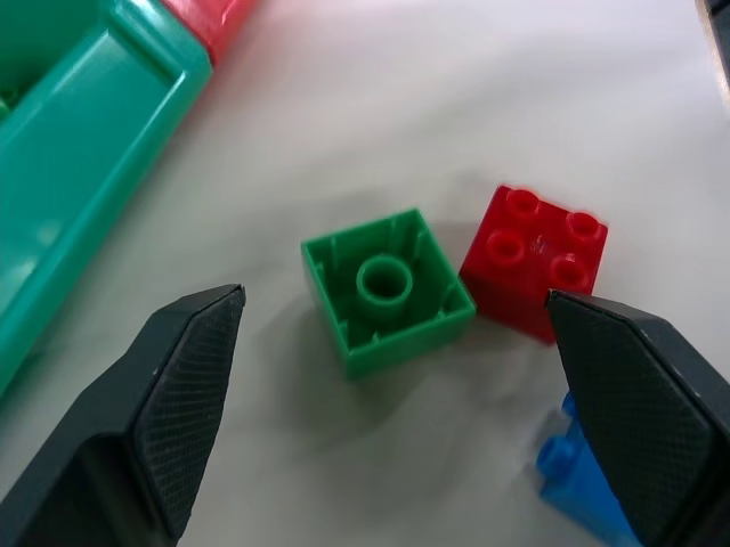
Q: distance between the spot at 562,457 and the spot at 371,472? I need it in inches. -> 1.7 inches
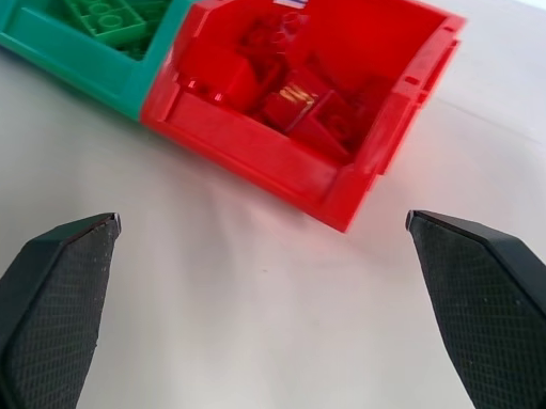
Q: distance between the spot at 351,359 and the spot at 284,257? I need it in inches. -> 2.1 inches
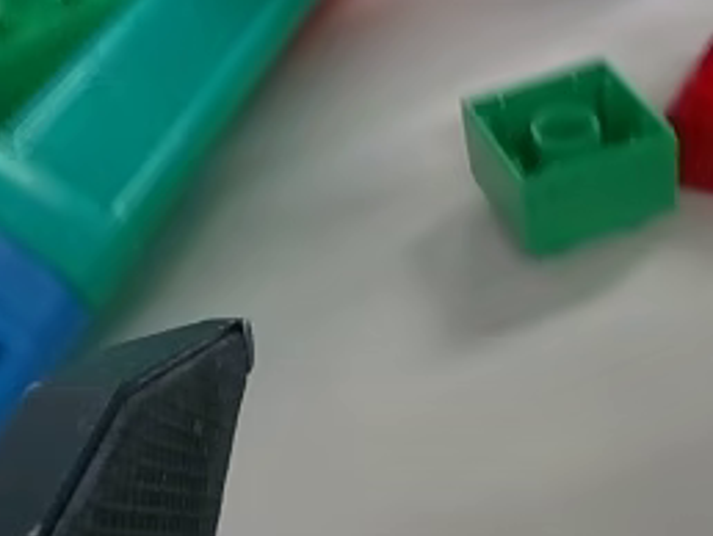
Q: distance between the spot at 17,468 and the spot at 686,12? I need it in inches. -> 9.0 inches
